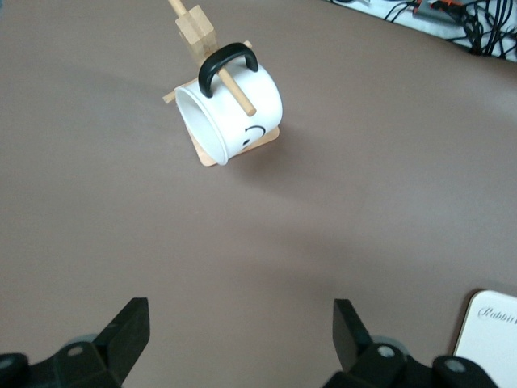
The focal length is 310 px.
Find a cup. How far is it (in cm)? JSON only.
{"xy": [221, 127], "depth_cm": 31.2}
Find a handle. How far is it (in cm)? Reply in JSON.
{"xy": [236, 50], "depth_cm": 28.7}
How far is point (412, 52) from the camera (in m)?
0.61
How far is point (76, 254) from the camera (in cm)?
60.7
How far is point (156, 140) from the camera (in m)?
0.60
